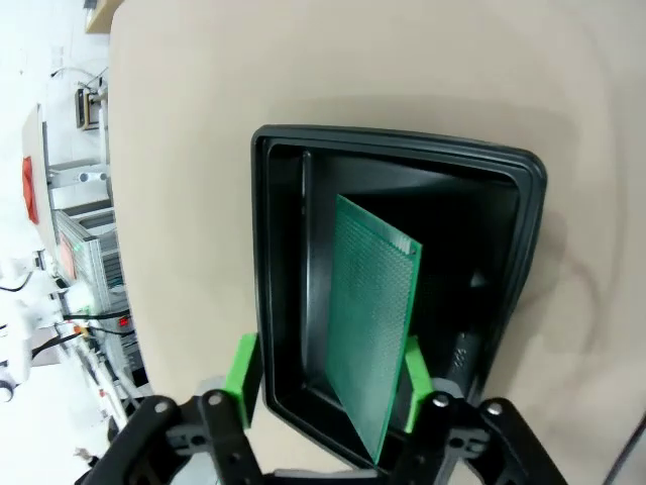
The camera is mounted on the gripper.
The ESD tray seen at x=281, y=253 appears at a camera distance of 20 centimetres.
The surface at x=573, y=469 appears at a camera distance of 13 centimetres.
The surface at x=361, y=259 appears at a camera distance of 17 centimetres.
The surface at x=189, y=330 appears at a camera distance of 36 centimetres.
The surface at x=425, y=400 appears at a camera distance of 10 centimetres.
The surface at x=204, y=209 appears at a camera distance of 28 centimetres.
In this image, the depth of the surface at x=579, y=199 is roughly 11 centimetres.
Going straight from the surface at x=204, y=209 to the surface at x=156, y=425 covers 21 centimetres.
